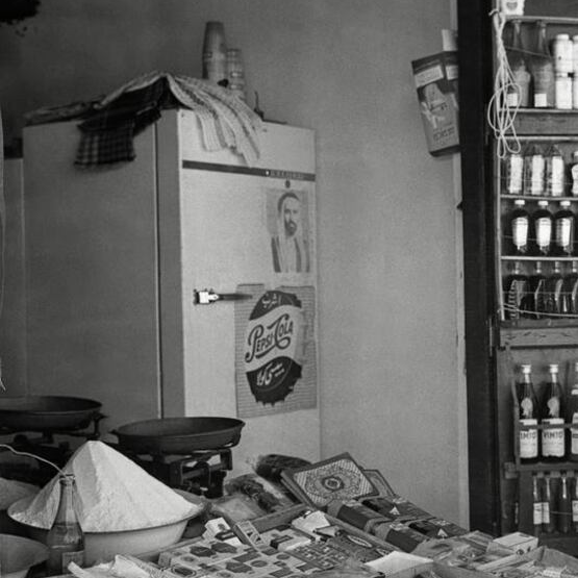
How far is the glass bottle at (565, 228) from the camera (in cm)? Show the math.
Endpoints: (564, 200), (564, 256)
Actual size ≈ 25.0 cm
Size in pixels = 256 - 200 = 56 px
Focal length ≈ 1070 px
Distance from the camera = focal length · actual size / size in pixels = 1070 · 25.0 / 56 = 477.7 cm
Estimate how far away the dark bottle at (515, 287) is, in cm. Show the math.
Endpoints: (515, 262), (515, 319)
Actual size ≈ 25.4 cm
Size in pixels = 319 - 262 = 57 px
Distance from the camera = focal length · actual size / size in pixels = 1070 · 25.4 / 57 = 476.8 cm
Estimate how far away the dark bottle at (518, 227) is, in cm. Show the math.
Endpoints: (519, 199), (519, 255)
Actual size ≈ 24.5 cm
Size in pixels = 255 - 199 = 56 px
Distance from the camera = focal length · actual size / size in pixels = 1070 · 24.5 / 56 = 468.1 cm
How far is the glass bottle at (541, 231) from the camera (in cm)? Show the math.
Endpoints: (543, 200), (543, 255)
Actual size ≈ 24.6 cm
Size in pixels = 255 - 200 = 55 px
Distance from the camera = focal length · actual size / size in pixels = 1070 · 24.6 / 55 = 478.6 cm
